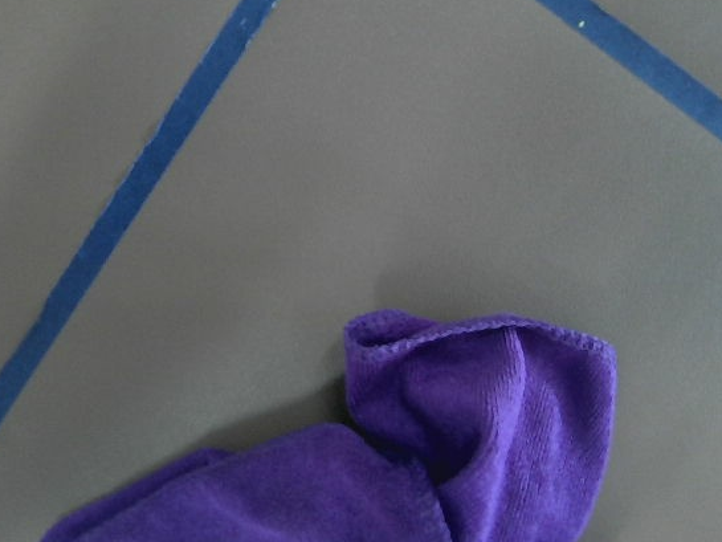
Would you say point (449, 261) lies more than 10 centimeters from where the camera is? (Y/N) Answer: Y
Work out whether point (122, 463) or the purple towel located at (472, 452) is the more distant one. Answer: point (122, 463)
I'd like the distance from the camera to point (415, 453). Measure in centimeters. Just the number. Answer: 18.8
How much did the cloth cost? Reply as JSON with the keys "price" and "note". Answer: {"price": null, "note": "The price can't be told from the photo."}
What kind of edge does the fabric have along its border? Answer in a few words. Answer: A stitched, overlocked hem
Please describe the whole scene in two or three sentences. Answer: A crumpled purple cloth lies on a plain grey surface, running off the bottom of the view. Two strips of blue tape cross the surface, one at the upper left and one at the upper right.
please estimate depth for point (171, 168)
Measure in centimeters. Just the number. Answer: 20.5
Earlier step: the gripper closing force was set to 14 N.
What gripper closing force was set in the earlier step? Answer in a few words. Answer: 14 N
